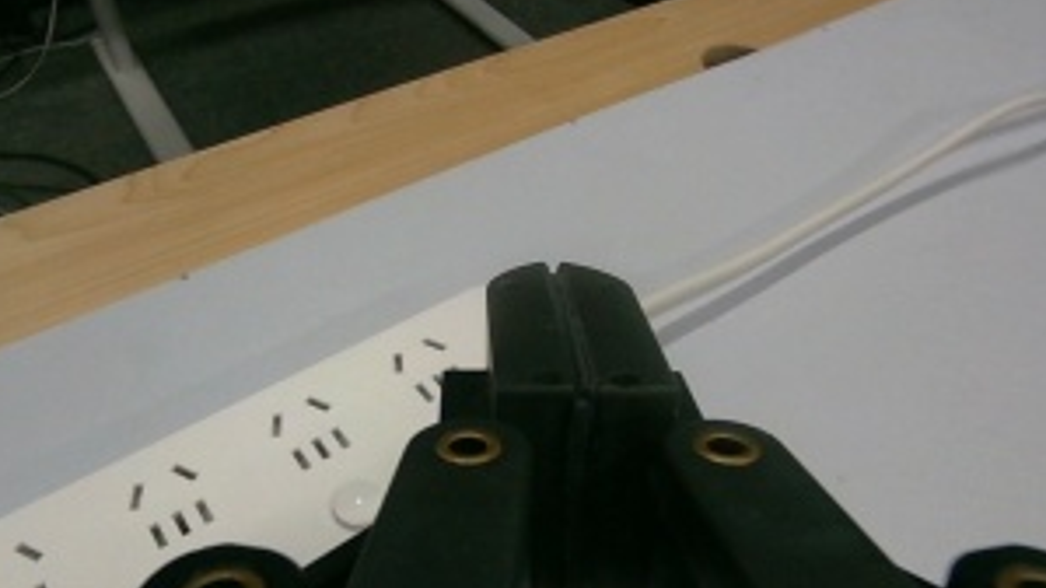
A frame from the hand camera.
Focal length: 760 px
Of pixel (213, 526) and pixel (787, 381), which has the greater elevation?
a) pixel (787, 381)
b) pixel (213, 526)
b
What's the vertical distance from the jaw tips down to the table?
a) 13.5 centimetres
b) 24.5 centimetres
a
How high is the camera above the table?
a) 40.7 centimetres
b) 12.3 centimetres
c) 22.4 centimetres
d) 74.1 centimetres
c
